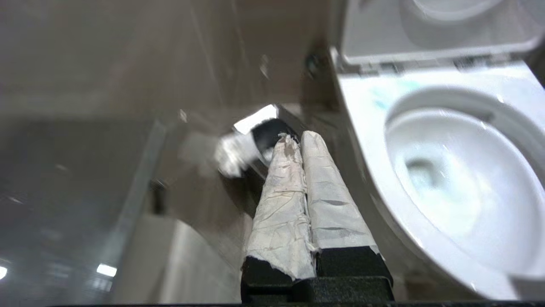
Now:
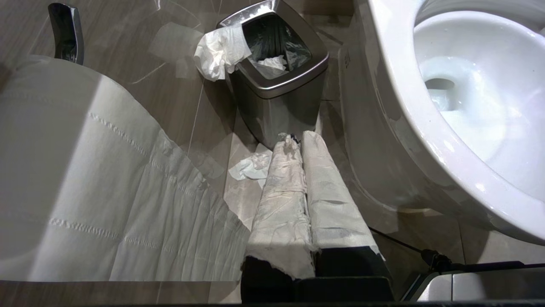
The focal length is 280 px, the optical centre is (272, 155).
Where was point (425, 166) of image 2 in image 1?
[408, 245]
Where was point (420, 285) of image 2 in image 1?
out of view
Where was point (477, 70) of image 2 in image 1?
[448, 152]
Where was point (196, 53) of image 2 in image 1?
[217, 158]
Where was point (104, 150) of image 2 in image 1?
[177, 266]
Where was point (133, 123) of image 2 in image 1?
[191, 244]
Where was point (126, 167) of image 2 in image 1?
[187, 275]
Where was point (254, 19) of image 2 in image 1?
[260, 124]
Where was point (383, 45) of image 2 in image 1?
[363, 147]
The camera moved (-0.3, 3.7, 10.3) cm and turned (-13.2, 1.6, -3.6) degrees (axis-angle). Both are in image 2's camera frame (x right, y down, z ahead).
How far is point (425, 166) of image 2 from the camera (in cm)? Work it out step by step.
Match in image 1: (408, 245)
Lens distortion: small
Corrected for the turn = (408, 245) rotated by (13.2, -1.6, 3.6) degrees = (389, 184)
Shift in x = 389 - 425 = -36 px
Pixels from centre = 389 - 272 = 117 px
Depth = (focal length * move right - pixels from centre * move ahead) / shift = (280 * (-0.3) - 117 * 10.3) / (-36) = (-84 - 1205.1) / (-36) = -1289.1 / (-36) = 35.8 cm
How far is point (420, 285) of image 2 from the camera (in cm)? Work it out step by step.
Match in image 1: out of view, so can't triangulate
Depth by eye ~ 42.6 cm
